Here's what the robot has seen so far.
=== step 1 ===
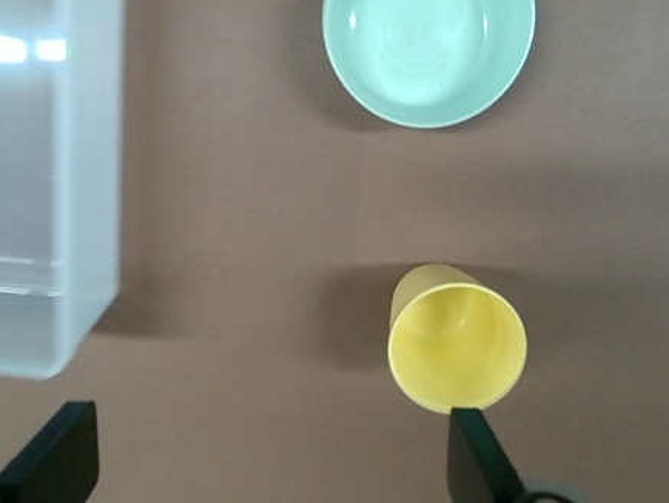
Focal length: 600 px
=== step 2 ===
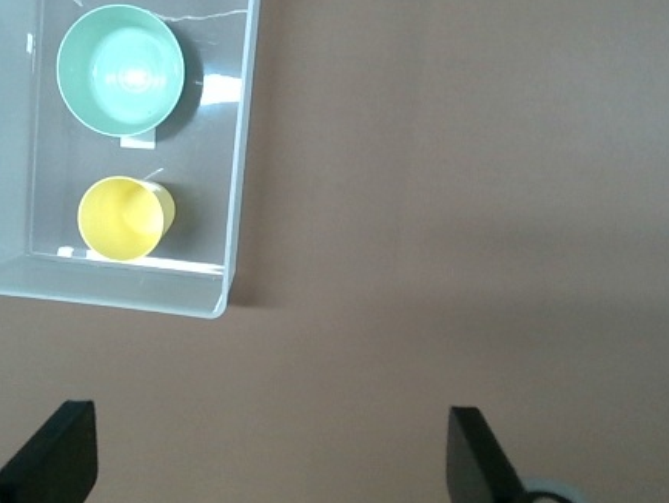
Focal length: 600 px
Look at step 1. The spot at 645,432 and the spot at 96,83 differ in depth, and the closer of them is the spot at 96,83.
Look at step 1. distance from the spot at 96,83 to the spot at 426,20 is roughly 21 centimeters
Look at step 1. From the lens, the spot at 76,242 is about 33 centimeters away.
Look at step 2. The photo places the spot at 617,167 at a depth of 59 centimeters.
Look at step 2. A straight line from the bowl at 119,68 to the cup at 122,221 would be 15 centimeters long.
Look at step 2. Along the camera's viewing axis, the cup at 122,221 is 57 centimeters out.
